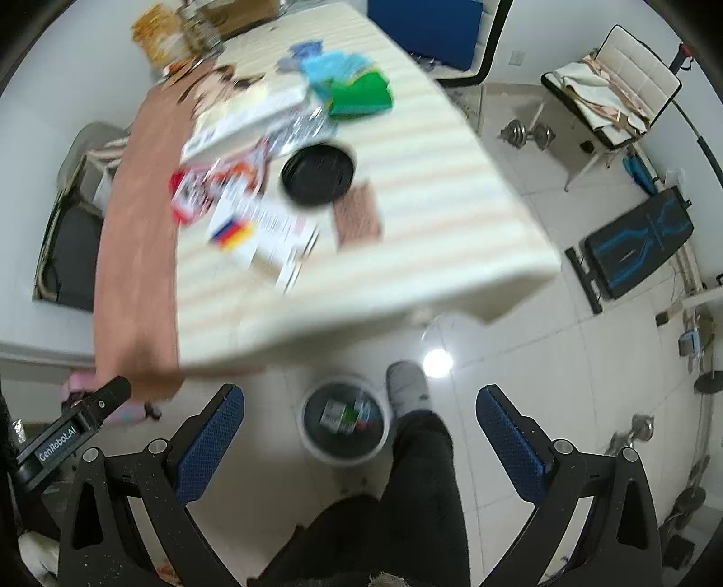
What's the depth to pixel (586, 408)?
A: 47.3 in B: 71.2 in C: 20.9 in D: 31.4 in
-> D
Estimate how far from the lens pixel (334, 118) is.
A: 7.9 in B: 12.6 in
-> B
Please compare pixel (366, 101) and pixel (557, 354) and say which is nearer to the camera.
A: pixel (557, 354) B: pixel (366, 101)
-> B
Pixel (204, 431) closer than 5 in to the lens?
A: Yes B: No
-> A
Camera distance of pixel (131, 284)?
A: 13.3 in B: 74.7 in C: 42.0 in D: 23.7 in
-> A
